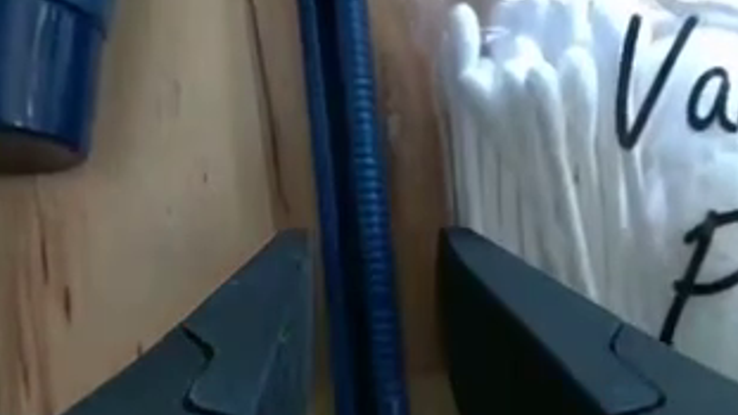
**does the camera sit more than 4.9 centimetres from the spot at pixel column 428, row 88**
yes

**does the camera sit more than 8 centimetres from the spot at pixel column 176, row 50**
yes

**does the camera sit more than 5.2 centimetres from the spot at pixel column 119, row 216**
yes

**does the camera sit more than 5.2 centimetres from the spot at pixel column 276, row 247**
yes

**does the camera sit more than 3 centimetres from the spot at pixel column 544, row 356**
yes

